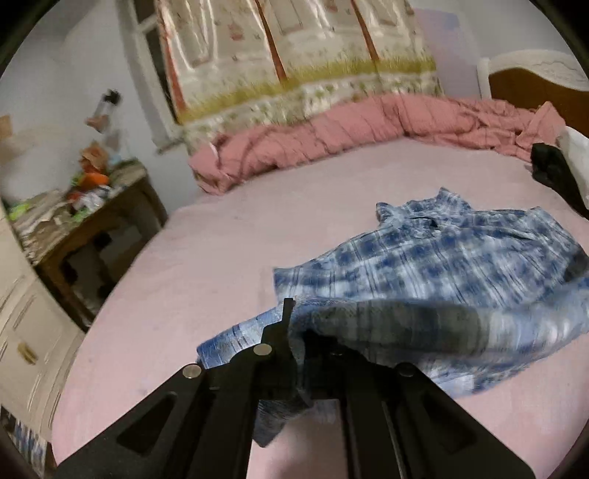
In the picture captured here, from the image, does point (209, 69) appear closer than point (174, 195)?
Yes

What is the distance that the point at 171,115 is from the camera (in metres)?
1.206

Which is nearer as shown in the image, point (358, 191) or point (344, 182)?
point (358, 191)

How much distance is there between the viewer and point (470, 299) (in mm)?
195

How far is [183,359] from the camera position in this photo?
258 mm

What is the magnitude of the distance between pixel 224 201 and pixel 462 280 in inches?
29.64

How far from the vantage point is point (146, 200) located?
1.271 meters

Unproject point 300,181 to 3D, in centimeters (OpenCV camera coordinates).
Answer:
(2.5, -20.4, 70.7)

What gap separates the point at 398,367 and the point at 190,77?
1.355 metres

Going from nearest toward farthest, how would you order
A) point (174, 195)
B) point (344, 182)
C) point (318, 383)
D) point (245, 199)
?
point (318, 383), point (344, 182), point (245, 199), point (174, 195)

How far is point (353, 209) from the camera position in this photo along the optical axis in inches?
18.52

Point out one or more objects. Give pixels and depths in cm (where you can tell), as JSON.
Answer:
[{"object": "blue plaid shirt", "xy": [453, 258], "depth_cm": 25.2}, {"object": "wooden side table", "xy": [92, 225]}]

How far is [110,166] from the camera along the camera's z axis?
3.510ft

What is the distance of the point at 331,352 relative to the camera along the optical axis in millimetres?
86

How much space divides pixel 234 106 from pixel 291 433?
4.193 feet

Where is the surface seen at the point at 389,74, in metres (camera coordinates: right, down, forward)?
(0.522, -0.924, 0.880)

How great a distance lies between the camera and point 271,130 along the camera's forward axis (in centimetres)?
96.1

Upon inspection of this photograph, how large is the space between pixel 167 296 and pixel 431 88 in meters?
1.546
